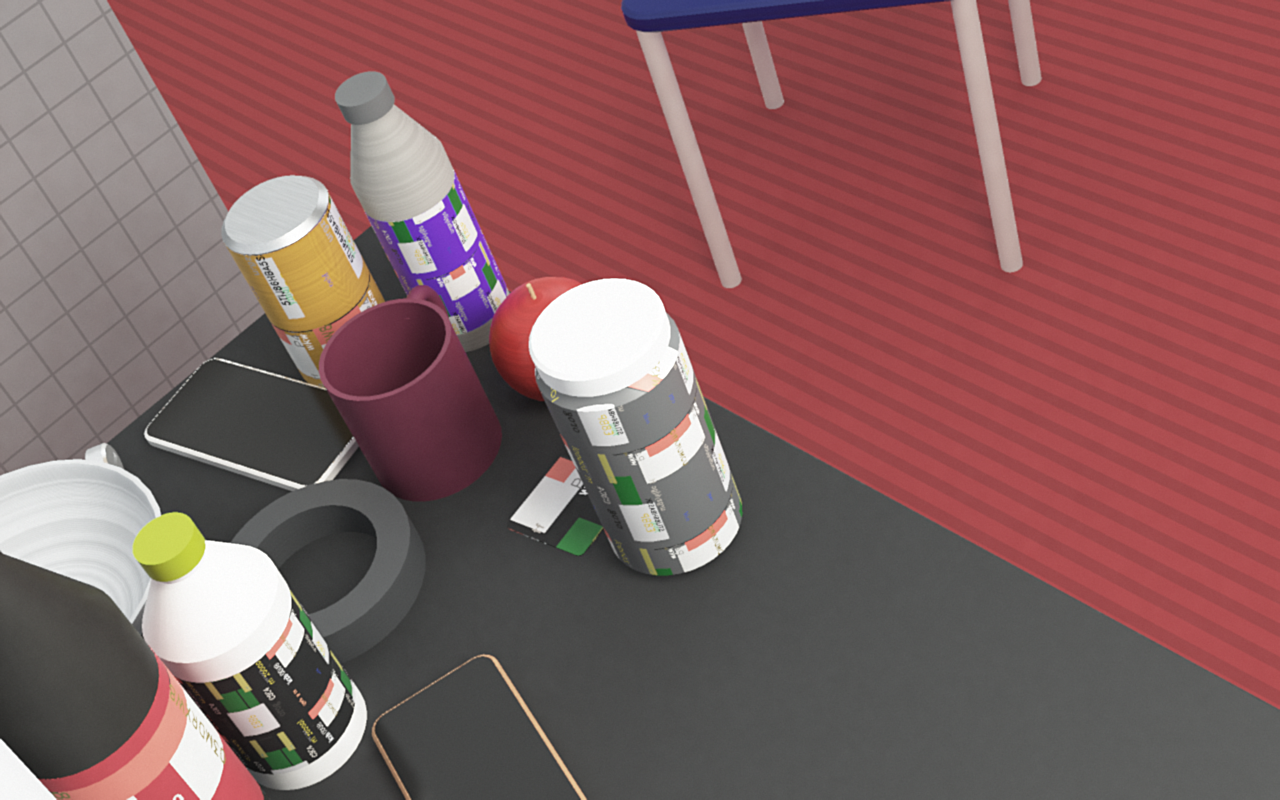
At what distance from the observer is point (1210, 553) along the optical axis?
201.2cm

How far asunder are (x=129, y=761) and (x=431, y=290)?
368mm

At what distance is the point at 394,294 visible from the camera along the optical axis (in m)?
1.174

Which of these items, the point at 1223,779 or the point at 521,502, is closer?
the point at 1223,779

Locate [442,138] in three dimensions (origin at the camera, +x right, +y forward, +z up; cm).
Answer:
(-31.5, 294.5, 41.7)

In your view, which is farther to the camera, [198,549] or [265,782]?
[265,782]

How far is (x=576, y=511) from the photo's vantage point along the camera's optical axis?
1.002 m

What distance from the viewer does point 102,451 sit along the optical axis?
3.611ft

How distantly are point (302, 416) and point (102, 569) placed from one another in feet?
0.475

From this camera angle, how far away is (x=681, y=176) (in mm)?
2711

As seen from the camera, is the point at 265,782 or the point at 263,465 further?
the point at 263,465

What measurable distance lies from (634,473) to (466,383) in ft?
0.528

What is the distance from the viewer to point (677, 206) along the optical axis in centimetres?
266.7

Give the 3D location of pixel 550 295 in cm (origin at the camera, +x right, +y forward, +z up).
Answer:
(-5.0, 102.9, 5.8)

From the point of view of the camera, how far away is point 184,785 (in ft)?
2.659

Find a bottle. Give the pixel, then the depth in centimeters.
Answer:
(247,654), 85.6 centimeters

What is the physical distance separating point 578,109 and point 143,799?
219.5 centimetres

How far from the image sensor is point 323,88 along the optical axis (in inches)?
123.70
